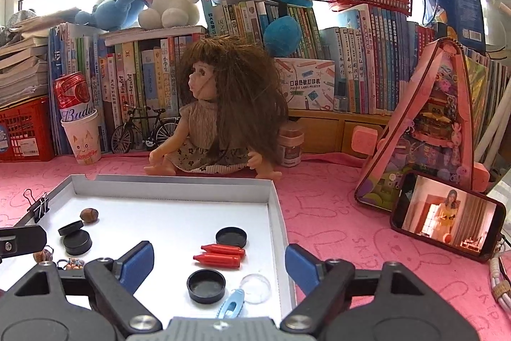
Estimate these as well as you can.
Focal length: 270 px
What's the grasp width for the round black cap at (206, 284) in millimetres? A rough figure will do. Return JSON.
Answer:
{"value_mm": 33}
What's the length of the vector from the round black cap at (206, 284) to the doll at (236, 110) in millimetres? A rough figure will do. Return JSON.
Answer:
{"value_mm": 241}
